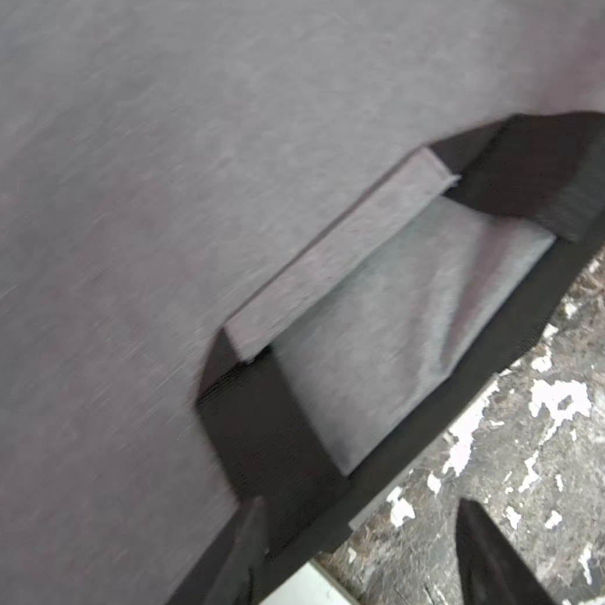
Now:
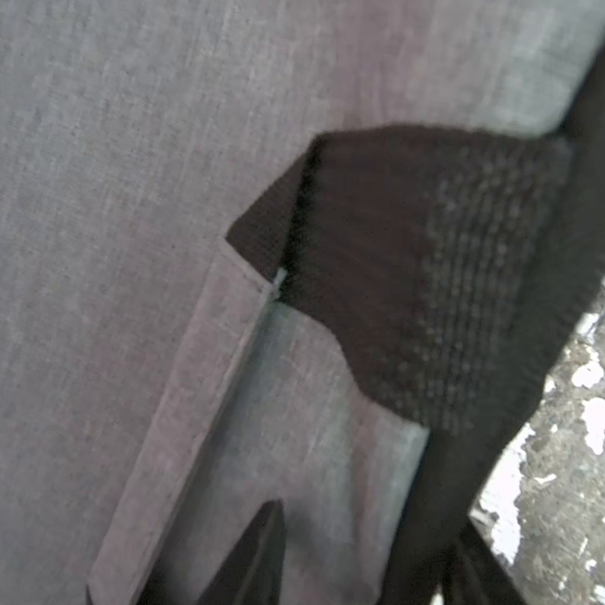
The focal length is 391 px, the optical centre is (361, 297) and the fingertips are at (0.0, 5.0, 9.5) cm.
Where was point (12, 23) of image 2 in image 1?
out of view
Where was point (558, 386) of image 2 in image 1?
[522, 365]
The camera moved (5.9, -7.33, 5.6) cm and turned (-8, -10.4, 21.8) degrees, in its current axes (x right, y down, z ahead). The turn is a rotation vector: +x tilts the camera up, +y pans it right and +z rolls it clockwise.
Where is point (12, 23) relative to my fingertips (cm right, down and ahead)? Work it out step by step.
In image 1: out of view, so can't triangulate
Depth ≈ 13.2 cm
Right of the camera ≈ -11.8 cm
Down from the camera ≈ -8.7 cm
From the fingertips = (right, down, depth) - fingertips = (-11.8, -8.7, 13.2) - (0.0, 5.0, 9.5) = (-11.8, -13.7, 3.7) cm
Would closing now pinch that exact spot? no
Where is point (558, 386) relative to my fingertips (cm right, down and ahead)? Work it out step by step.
In image 1: (522, 365)
Lens distortion: small
Without the rotation = (522, 365) rotated by (8, 10.4, -21.8) degrees = (615, 230)
Shift in y = 230 - 386 = -156 px
Pixels from centre = 230 - 297 = -67 px
Depth = (focal length × move down - pixels from centre × move ahead) / shift = (391 × (-7.33) - (-67) × 5.6) / (-156) = (-2866.03 - (-375.2)) / (-156) = -2490.83 / (-156) = 16.0 cm
Right of the camera ≈ 8.1 cm
Down from the camera ≈ 3.4 cm
From the fingertips = (right, down, depth) - fingertips = (8.1, 3.4, 16.0) - (0.0, 5.0, 9.5) = (8.1, -1.6, 6.5) cm
Would closing now pinch that exact spot? no
